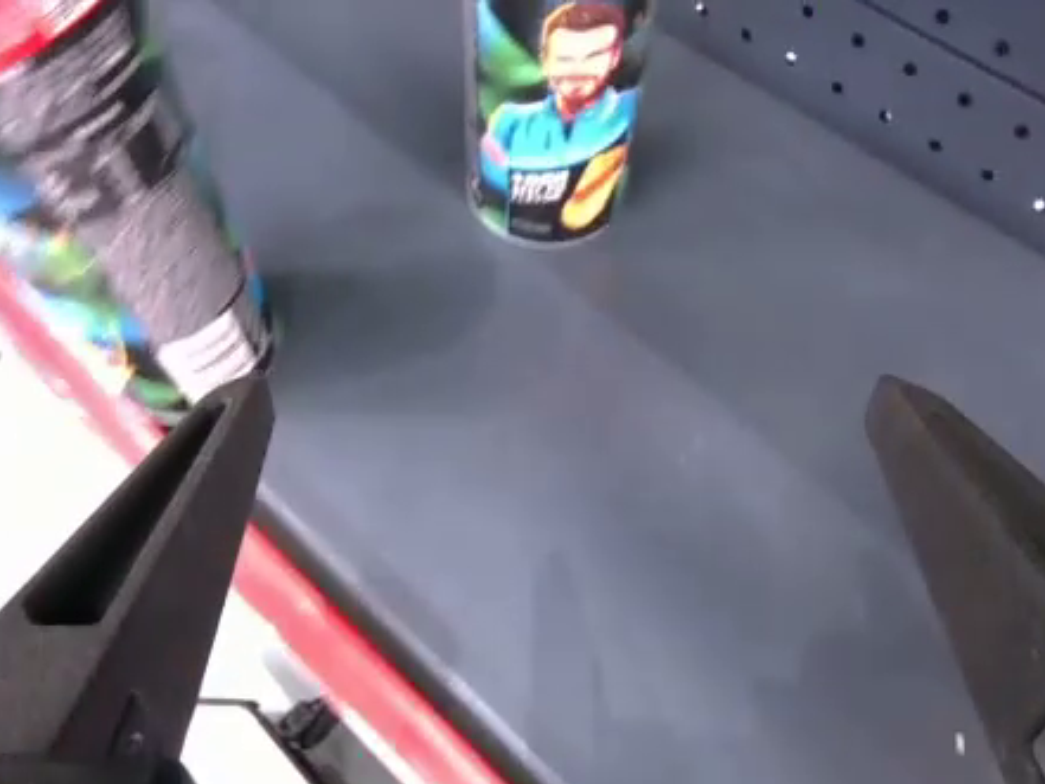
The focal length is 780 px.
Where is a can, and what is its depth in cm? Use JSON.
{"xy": [553, 48], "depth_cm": 23.5}
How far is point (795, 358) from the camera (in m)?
0.29
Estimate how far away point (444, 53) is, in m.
0.36
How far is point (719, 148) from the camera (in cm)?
33.7
